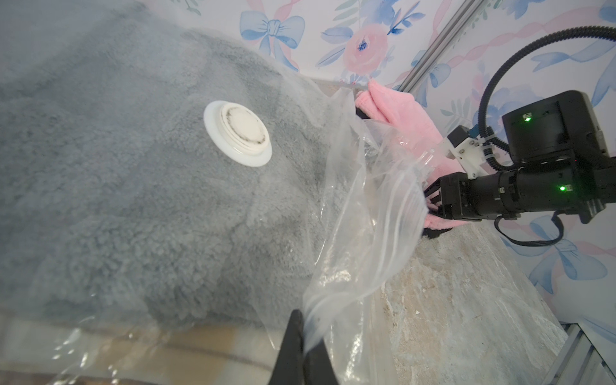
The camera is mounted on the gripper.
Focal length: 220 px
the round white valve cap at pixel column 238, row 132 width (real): 0.059 metres.
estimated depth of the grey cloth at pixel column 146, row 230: 0.106 metres.
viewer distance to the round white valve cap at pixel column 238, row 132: 0.157 metres.
